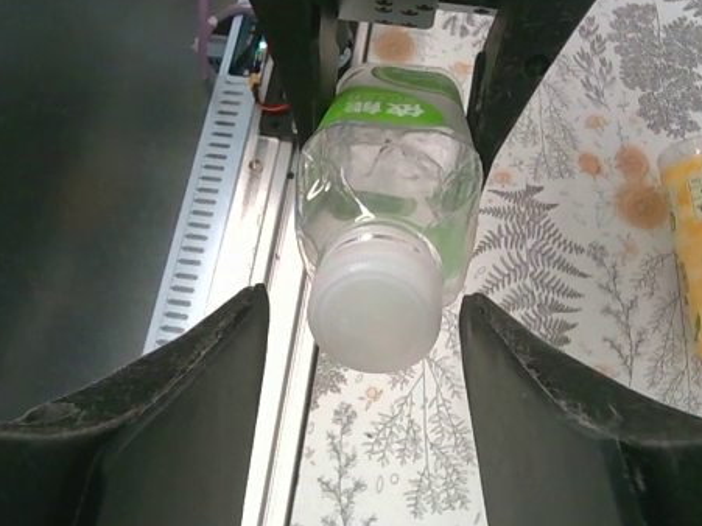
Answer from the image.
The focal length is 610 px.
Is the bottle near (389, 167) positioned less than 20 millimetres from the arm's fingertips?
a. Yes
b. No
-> b
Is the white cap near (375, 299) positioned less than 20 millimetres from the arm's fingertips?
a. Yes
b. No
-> a
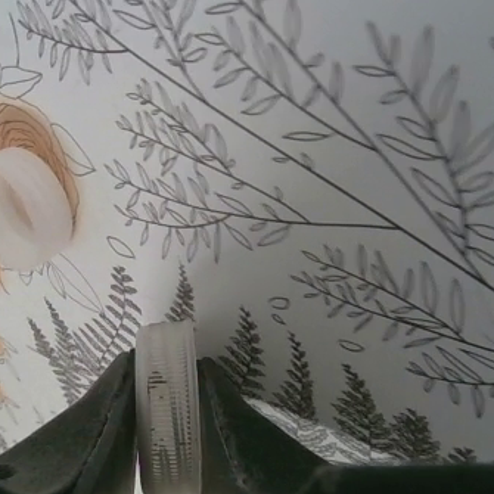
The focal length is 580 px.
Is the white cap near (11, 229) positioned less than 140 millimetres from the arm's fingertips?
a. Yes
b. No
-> a
